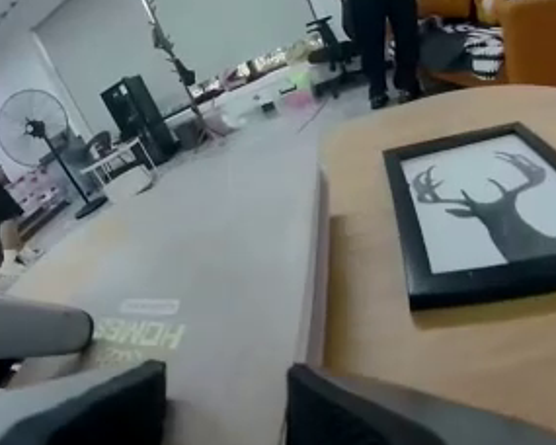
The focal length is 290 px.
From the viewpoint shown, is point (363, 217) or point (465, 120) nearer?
point (363, 217)

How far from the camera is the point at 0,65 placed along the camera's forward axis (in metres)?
2.988

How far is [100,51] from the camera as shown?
319.7 cm

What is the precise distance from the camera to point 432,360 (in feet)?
0.494

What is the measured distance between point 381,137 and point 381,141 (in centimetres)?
1.2

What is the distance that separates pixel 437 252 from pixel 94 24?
4588mm

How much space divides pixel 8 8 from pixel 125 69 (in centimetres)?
202.7

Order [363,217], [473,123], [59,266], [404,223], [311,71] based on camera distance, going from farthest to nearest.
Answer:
[311,71] → [59,266] → [473,123] → [363,217] → [404,223]

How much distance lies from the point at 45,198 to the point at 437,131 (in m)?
4.756

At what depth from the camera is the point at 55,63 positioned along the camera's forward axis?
3.236 m

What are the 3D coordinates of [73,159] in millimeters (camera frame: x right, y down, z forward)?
(-2748, -879, 3344)

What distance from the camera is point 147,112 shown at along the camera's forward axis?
305.7 cm

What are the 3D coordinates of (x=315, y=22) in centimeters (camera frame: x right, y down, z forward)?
(37.4, -174.6, 232.2)

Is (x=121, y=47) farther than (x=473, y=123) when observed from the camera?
Yes

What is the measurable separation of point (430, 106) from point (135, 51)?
13.278 ft

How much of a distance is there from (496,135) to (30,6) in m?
5.121

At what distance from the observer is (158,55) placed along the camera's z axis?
10.742 ft

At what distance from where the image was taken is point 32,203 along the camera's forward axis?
328.7 cm

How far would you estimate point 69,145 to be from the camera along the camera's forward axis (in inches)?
130.12

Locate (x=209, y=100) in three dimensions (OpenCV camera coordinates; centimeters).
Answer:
(-82.8, -154.7, 347.5)

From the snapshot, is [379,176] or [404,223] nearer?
[404,223]

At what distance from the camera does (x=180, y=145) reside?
3512 millimetres

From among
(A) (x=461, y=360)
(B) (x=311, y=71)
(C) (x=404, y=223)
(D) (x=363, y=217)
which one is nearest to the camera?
(A) (x=461, y=360)
